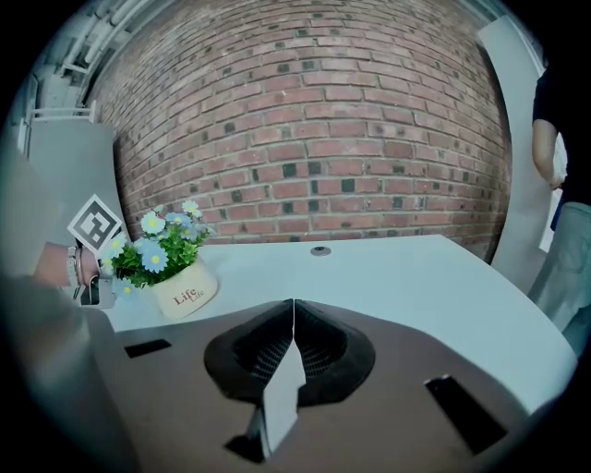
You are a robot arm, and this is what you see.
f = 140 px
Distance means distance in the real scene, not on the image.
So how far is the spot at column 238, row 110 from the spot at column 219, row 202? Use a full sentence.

Measured point to point, the spot at column 238, row 110 and the spot at column 219, row 202 are 32.4 cm apart.

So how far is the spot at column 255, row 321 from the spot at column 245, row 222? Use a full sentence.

Measured point to point, the spot at column 255, row 321 and the spot at column 245, row 222 are 45.2 cm apart.

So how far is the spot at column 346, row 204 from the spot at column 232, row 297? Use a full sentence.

Measured point to point, the spot at column 346, row 204 and the spot at column 232, row 297 are 40.5 cm apart.

